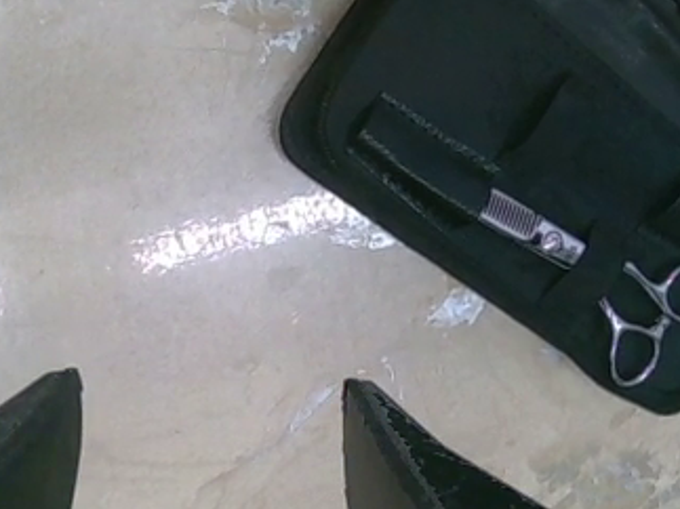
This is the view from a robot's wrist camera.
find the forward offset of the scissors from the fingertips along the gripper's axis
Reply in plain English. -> The scissors are 124 millimeters ahead.
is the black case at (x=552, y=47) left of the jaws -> no
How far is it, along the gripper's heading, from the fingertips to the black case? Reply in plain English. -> 162 millimeters in the pointing direction.
